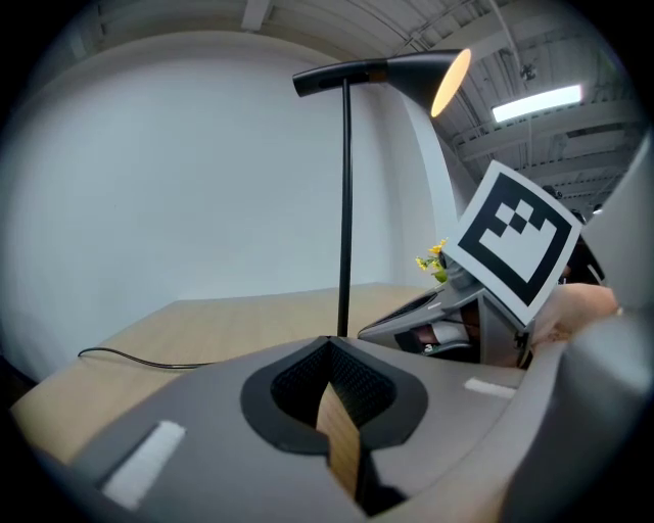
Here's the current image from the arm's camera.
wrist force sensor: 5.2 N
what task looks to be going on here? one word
Grasping
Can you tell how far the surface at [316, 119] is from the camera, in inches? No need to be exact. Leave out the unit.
29
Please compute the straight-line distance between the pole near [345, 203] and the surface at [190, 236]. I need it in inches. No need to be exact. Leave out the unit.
25
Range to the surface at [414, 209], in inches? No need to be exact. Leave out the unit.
37
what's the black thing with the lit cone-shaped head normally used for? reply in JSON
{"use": "lighting a desk or work area"}
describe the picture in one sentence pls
A fisheye wrist view shows a gray gripper with a black-rimmed opening over a light wood table, with a black desk lamp, a black-and-white fiducial marker, some yellow flowers and a hand at the right, against a white wall.
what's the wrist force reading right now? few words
5.2 N
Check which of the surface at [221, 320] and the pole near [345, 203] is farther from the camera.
surface at [221, 320]
